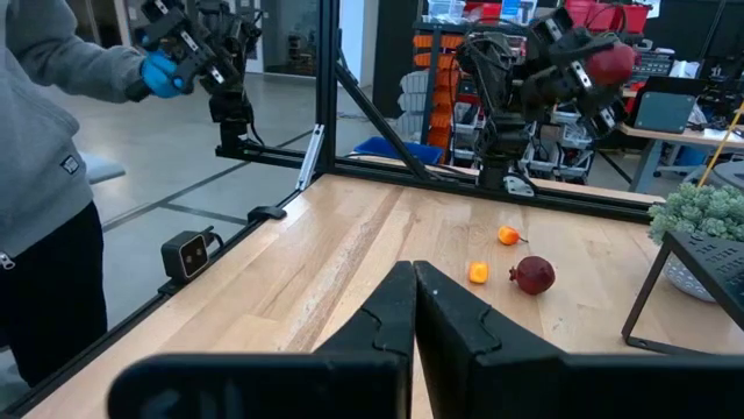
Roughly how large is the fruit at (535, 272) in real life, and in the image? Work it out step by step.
True size ~ 4.7 cm
Opposite edges: (520, 288), (547, 261)
Apparent size = sqrt((547 - 520)**2 + (288 - 261)**2) = 38 px
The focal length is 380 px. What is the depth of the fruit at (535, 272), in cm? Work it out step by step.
Depth = focal length * true size / apparent size = 380 * 4.7 / 38 = 47.0 cm
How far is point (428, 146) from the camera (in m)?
2.713
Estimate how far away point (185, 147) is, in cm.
362.8
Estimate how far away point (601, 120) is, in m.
0.514
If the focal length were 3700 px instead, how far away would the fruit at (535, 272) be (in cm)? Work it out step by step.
Depth = focal length * true size / apparent size = 3700 * 4.7 / 38 = 457.6 cm
